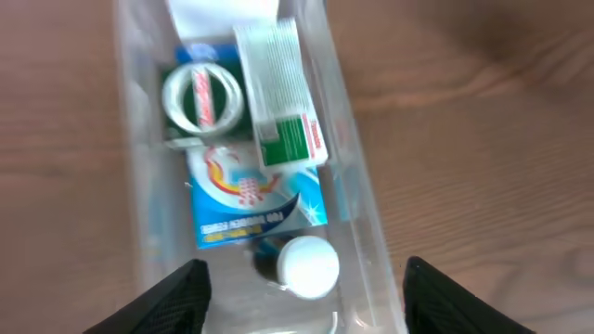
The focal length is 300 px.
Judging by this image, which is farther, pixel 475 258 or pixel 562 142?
pixel 562 142

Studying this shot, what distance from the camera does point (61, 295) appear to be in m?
0.230

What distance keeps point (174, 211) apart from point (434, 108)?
27.9 centimetres

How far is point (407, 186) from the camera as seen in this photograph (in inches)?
11.64

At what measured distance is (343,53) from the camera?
320mm

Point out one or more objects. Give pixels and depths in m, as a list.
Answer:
- tape roll [201, 97]: 0.227 m
- blue packet [257, 204]: 0.236 m

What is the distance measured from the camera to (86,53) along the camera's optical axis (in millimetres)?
278

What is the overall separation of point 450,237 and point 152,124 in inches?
11.78

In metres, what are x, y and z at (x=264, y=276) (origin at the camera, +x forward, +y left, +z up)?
(0.256, 0.030, -0.093)

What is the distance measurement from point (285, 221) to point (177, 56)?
167 mm

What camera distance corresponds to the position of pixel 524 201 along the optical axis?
1.022 ft

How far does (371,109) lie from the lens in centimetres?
30.9

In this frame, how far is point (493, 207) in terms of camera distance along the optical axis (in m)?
0.304

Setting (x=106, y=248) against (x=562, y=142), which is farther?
(x=562, y=142)

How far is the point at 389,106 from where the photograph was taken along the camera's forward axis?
31.3 centimetres

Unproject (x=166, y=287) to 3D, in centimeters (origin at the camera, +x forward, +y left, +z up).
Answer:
(7.5, 3.3, -3.0)

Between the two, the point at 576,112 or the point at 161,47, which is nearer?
the point at 161,47

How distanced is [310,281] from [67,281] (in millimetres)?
194
